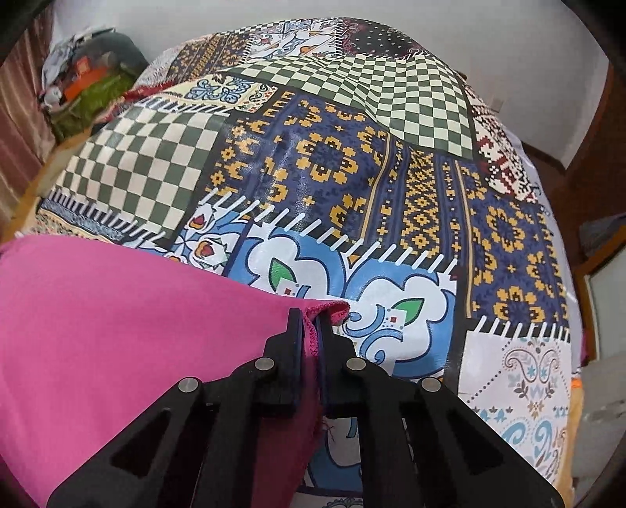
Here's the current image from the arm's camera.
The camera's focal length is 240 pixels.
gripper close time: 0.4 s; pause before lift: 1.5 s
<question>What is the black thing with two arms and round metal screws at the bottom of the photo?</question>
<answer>A gripper</answer>
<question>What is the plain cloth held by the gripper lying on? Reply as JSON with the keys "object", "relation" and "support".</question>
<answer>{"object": "pink cloth", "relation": "on", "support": "patterned bedspread"}</answer>
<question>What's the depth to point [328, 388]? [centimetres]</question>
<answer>Measured from the camera, point [328, 388] is 6.8 cm away.</answer>
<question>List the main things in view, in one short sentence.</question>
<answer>There is a black gripper, a pink cloth, a bed with a patterned cover, a pile of items in the corner, a curtain and a pale wall.</answer>
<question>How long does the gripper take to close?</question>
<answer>0.4 s</answer>
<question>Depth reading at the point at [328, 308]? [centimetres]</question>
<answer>From where the picture was taken, the point at [328, 308] is about 11.2 cm away.</answer>
